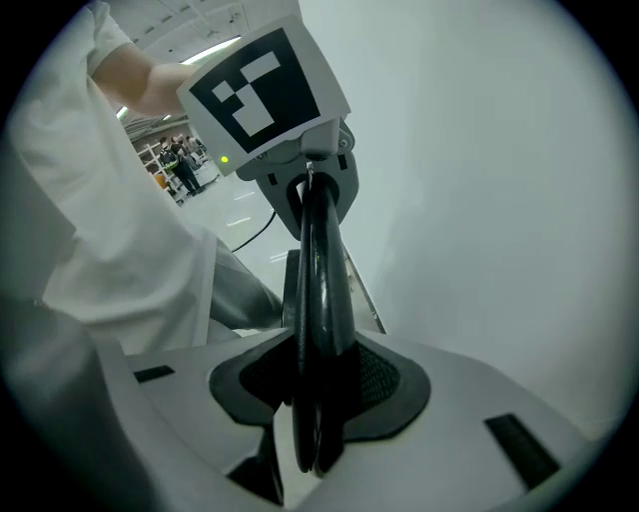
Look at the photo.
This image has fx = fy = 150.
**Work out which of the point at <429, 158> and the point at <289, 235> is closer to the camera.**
the point at <429, 158>

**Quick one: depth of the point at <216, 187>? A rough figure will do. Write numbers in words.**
two hundred eighty-nine centimetres

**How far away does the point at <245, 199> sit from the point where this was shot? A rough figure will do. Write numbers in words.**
two hundred nineteen centimetres

